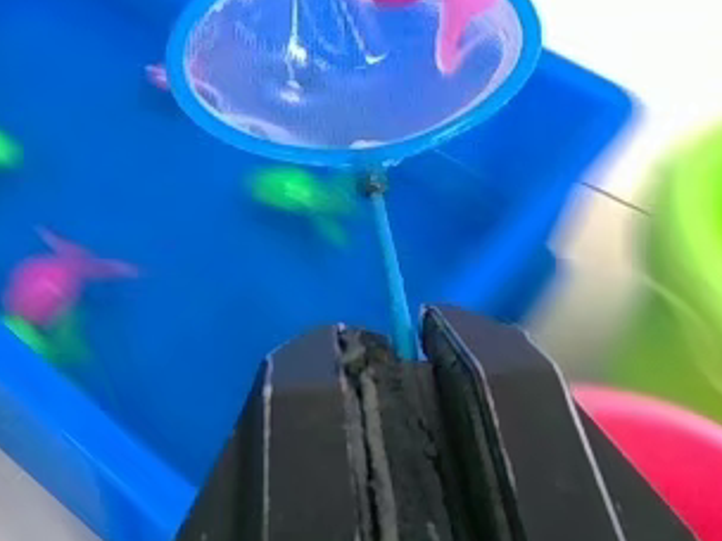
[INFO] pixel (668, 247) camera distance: 23 cm
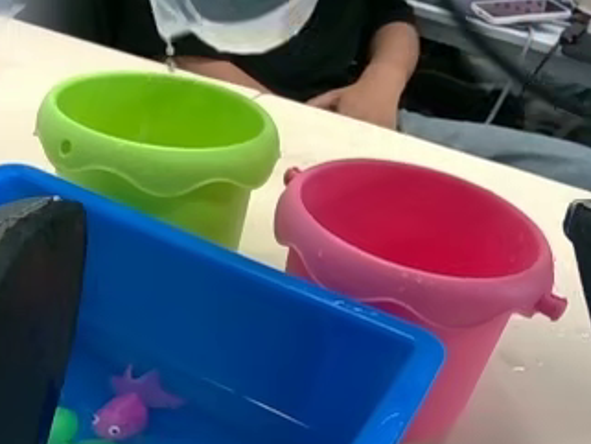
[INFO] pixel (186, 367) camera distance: 27 cm
